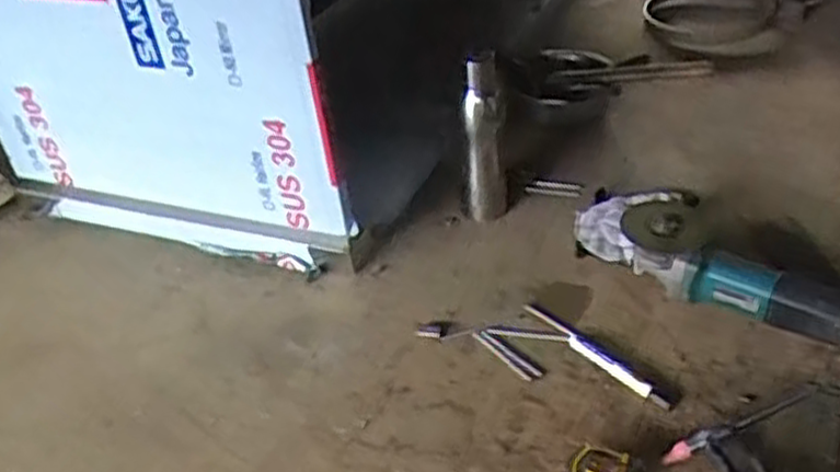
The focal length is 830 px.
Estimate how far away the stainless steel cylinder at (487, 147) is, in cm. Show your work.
Opposite edges: (482, 51), (486, 222)
Actual size ≈ 22.4 cm
Size in pixels = √((486 − 482)² + (222 − 51)²) = 171 px
Distance = focal length × actual size ÷ size in pixels = 830 × 22.4 ÷ 171 = 108.7 cm
